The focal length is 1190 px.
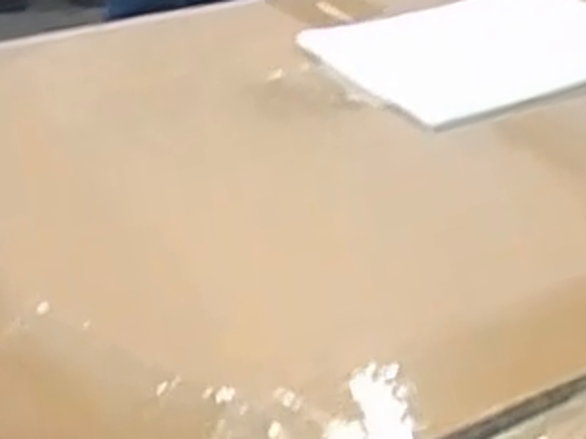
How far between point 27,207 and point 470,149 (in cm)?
16.1

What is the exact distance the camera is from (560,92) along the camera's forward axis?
1.551ft

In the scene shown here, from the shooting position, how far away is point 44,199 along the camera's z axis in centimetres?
36.3

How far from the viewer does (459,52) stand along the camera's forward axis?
48.9 cm

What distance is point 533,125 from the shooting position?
0.45 m

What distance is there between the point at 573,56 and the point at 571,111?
42 millimetres

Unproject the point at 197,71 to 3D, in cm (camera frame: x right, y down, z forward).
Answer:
(-3.7, -5.7, 45.8)

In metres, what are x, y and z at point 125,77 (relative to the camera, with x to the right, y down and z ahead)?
(-0.063, -0.054, 0.446)

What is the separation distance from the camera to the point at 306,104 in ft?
1.45

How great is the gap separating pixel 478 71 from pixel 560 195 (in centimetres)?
8.6

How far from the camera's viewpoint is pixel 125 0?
44.30 inches

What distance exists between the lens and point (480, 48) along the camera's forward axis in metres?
0.49

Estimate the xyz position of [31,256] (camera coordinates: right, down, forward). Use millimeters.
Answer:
(-75, 11, 338)

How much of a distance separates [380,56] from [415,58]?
0.01m

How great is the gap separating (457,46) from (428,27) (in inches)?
0.80

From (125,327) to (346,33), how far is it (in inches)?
8.64

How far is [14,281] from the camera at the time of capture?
0.33 metres

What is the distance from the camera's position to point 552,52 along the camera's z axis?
1.620 ft
